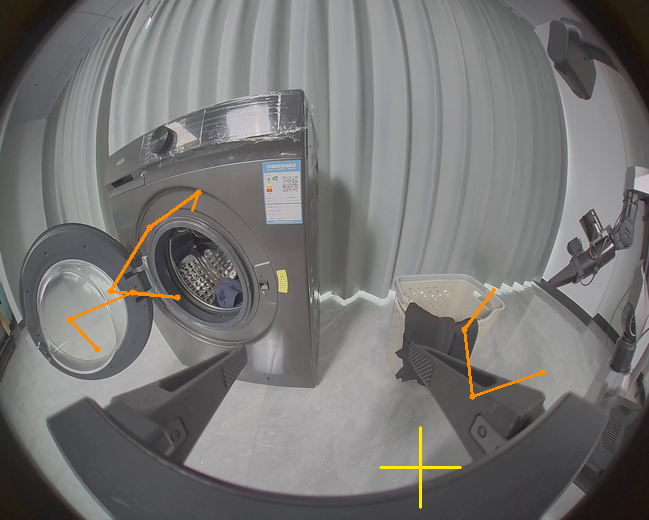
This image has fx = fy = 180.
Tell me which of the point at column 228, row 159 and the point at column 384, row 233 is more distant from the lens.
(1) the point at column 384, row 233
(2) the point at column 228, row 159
1
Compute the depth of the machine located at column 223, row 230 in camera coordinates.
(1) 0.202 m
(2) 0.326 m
2
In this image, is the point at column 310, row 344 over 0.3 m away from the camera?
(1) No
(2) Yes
2
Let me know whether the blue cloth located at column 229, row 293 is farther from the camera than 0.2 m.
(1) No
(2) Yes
2
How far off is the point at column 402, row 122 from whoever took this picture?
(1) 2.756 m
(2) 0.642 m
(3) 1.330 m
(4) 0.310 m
2
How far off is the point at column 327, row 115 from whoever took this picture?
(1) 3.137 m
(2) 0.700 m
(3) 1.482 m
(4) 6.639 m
2
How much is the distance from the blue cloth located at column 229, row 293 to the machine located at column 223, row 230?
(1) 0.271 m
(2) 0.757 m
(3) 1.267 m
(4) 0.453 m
1
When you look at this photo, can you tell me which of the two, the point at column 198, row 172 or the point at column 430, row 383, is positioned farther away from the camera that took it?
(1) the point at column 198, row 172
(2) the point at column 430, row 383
1
